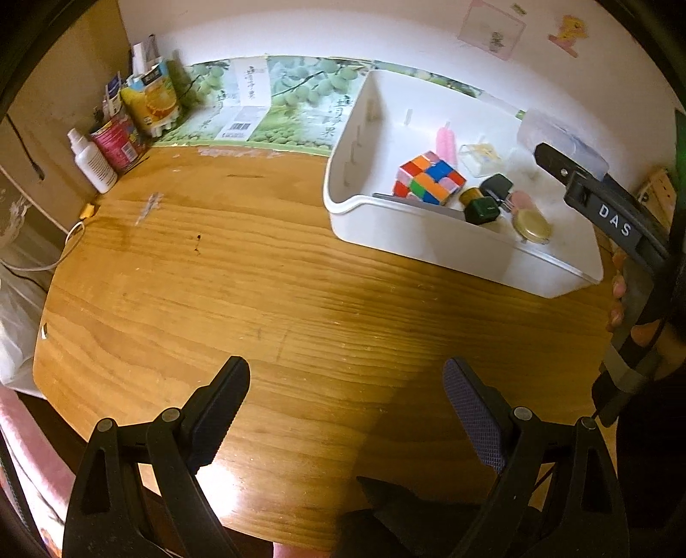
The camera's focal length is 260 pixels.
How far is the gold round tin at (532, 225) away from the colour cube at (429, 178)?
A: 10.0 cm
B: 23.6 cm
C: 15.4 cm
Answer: C
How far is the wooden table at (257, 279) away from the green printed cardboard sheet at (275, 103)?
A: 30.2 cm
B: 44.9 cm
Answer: A
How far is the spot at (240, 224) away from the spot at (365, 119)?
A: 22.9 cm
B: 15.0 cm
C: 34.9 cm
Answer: A
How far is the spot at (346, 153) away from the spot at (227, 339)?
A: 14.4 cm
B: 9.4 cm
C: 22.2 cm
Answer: C
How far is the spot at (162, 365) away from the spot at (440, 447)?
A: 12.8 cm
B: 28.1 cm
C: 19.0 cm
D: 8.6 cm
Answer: B
